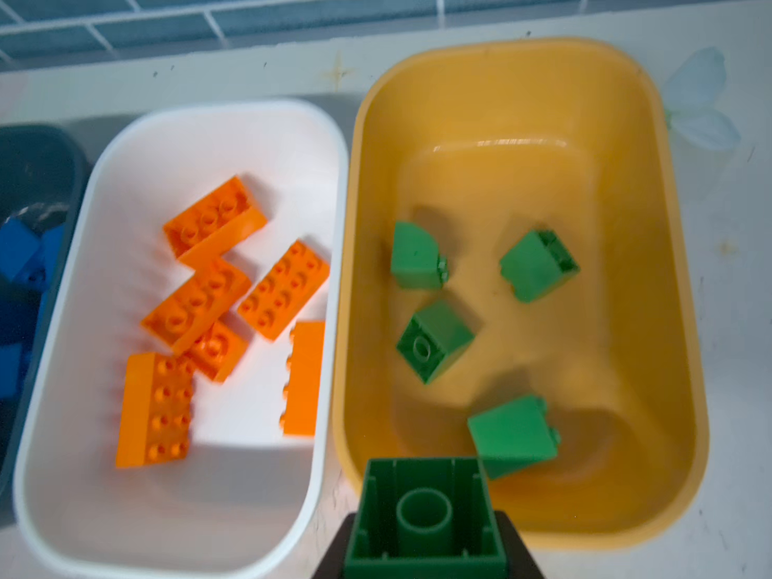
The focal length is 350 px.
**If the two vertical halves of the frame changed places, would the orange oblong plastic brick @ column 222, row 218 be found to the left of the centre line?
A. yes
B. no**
B

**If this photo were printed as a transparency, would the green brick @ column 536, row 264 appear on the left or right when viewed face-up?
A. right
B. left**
A

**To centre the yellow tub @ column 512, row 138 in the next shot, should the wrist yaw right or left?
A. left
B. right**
B

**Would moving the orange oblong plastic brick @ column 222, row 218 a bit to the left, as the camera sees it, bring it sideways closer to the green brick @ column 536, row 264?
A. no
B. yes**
A

